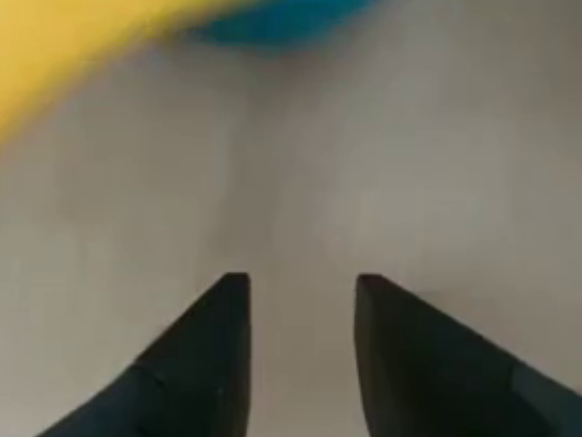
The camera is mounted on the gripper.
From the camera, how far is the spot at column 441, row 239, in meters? 0.148 meters
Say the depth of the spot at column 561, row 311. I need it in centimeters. 15.1 centimeters
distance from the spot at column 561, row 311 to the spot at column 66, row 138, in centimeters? 11.1 centimeters
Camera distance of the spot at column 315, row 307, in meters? 0.145 meters
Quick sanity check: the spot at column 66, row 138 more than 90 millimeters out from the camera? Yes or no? yes
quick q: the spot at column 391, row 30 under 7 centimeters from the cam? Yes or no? no
